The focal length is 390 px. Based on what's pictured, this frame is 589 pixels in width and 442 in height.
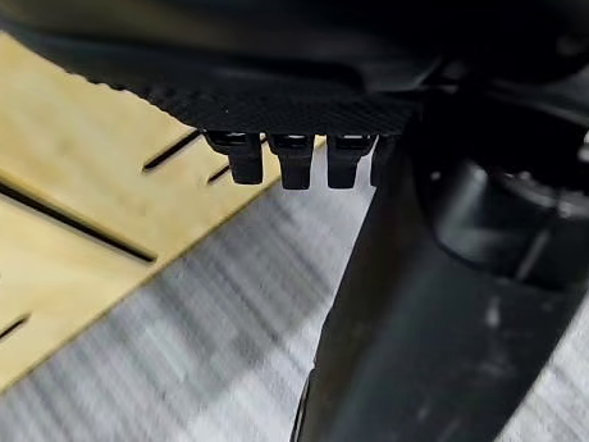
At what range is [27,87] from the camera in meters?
0.272

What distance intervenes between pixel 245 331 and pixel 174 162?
31.1 centimetres

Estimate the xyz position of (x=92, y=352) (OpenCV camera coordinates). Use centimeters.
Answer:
(-32.0, 21.2, 64.7)

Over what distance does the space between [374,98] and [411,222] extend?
2.3 centimetres

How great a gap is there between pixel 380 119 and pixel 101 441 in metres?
0.709

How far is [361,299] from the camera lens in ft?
0.232

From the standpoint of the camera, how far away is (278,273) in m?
0.652

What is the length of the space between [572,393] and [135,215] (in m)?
0.655

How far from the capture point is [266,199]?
69.1 centimetres

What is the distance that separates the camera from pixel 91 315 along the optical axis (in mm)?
638

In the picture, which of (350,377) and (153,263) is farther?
(153,263)

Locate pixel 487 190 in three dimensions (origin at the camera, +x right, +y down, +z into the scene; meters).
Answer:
(0.026, -0.004, 0.051)

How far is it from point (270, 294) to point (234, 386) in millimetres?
151

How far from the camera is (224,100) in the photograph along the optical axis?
0.074m

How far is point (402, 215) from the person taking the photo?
0.199 feet

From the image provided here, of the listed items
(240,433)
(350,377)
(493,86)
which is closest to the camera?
(493,86)

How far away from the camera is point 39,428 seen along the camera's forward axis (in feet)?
2.032

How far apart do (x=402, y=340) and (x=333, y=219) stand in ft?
1.984

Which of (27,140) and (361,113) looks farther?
(27,140)

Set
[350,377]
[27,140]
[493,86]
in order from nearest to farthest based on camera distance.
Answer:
[493,86], [350,377], [27,140]

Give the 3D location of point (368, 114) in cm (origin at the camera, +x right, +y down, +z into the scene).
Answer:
(1.4, -2.0, 7.4)

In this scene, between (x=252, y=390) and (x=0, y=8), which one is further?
(x=252, y=390)

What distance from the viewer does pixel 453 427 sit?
0.229ft
